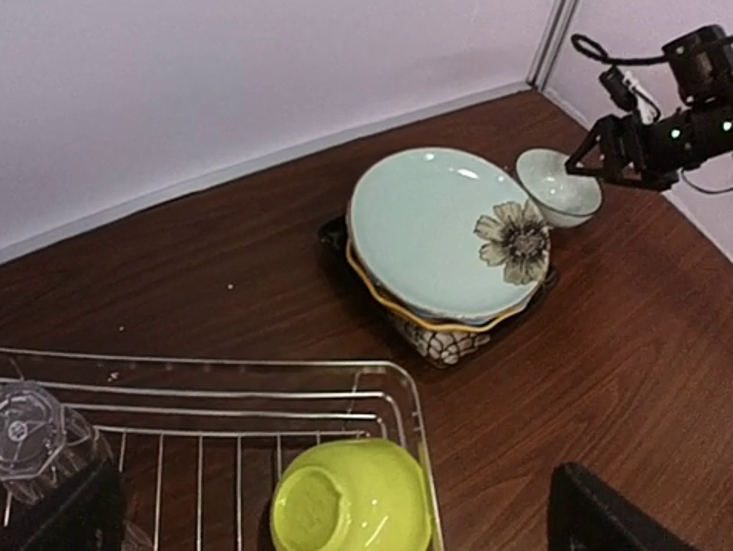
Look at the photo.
- Determine the displacement, expressed in the gripper frame, that brings the fingertips to the lime-green bowl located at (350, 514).
- 0.008 meters to the right, 0.166 meters down, 0.109 meters forward
